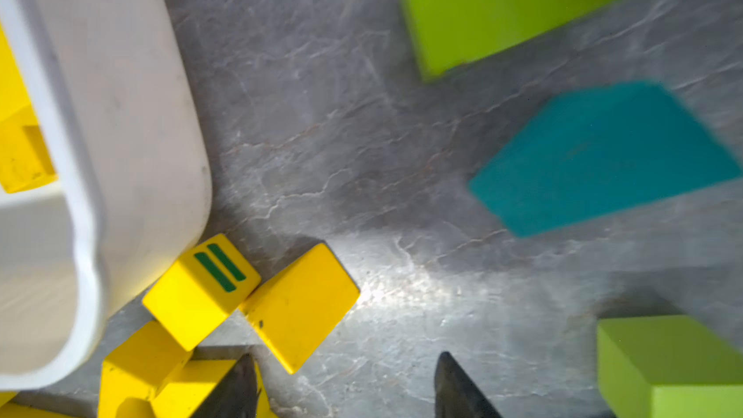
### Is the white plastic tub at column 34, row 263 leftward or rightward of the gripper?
Left for the white plastic tub at column 34, row 263.

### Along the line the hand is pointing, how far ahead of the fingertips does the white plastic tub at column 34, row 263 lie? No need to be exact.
That'd be 0.07 meters.

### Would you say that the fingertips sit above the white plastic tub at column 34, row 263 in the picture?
No.

